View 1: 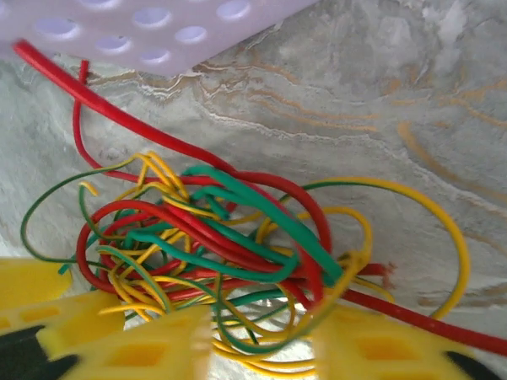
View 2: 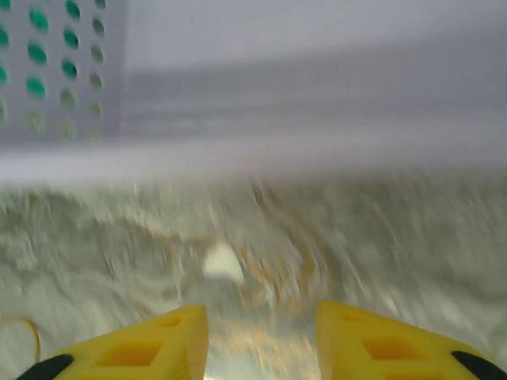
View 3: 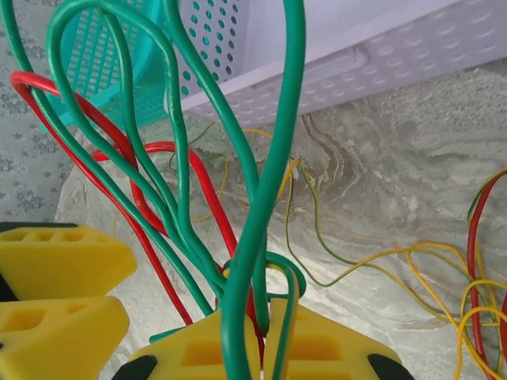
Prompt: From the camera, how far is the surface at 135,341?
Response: roughly 36.4 cm

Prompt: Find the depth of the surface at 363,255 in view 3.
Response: roughly 21.9 cm

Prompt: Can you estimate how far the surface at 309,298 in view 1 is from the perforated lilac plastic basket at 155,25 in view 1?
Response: roughly 8.6 cm

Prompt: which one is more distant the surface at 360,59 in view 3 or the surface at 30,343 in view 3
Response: the surface at 360,59 in view 3

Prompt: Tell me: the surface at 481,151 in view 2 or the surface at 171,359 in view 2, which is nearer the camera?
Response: the surface at 171,359 in view 2

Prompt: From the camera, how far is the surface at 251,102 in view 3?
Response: roughly 25.1 cm

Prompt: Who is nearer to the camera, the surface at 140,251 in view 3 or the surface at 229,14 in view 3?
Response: the surface at 229,14 in view 3

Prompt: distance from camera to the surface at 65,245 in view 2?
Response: roughly 19.4 cm

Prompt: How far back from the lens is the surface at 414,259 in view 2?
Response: roughly 13.5 cm

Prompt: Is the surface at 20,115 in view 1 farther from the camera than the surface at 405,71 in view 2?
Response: yep

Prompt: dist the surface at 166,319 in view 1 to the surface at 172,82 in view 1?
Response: roughly 8.8 cm

